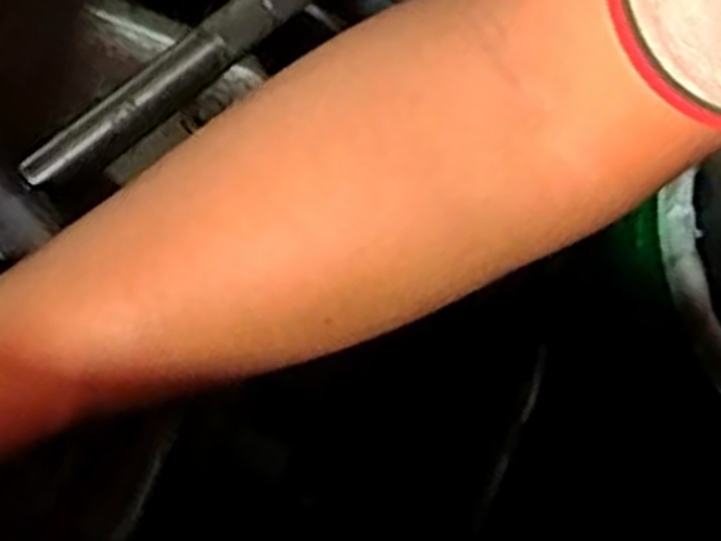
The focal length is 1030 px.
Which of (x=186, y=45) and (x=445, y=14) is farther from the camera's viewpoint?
(x=186, y=45)

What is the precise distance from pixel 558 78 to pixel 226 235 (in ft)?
0.325

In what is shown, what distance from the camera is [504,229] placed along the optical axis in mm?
299

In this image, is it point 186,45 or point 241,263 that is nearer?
point 241,263

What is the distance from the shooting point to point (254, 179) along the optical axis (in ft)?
0.951

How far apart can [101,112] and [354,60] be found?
0.406 feet

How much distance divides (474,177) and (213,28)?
15.6 centimetres

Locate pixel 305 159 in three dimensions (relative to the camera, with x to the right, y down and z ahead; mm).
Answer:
(-16, -31, 291)

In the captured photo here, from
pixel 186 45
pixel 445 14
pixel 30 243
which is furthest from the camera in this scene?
pixel 186 45

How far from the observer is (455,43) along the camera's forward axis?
301 millimetres

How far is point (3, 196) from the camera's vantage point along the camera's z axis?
352mm

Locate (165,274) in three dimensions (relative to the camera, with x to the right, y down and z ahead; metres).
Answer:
(-0.054, 0.001, 0.281)

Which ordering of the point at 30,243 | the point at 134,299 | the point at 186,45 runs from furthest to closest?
1. the point at 186,45
2. the point at 30,243
3. the point at 134,299

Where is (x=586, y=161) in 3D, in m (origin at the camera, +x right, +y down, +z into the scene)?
(0.060, -0.029, 0.295)

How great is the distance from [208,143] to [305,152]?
0.033 metres

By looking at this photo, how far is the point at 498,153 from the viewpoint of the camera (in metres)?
0.296

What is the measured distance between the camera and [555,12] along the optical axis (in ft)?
0.958

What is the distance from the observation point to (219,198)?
288 mm

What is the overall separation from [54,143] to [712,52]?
9.08 inches

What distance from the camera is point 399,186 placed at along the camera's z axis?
0.292m

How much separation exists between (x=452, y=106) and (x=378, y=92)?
0.068ft

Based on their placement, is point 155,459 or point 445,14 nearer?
point 445,14

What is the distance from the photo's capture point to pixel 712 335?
0.703m
